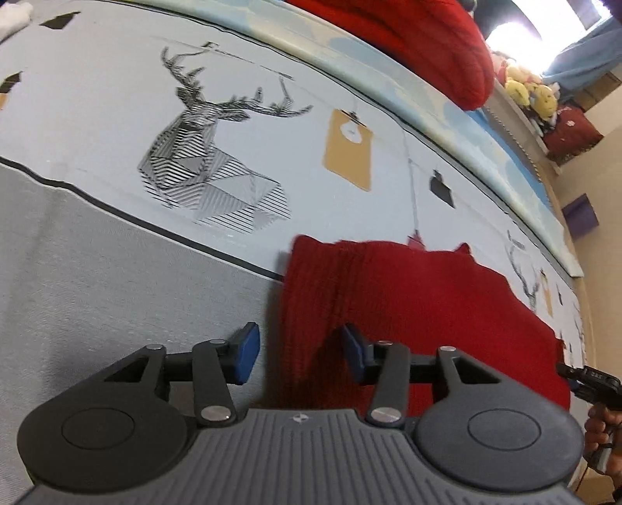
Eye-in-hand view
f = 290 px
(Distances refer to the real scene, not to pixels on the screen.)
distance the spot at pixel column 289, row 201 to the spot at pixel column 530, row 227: 725 millimeters
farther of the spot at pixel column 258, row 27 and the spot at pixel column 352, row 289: the spot at pixel column 258, row 27
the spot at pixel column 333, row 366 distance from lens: 150 millimeters
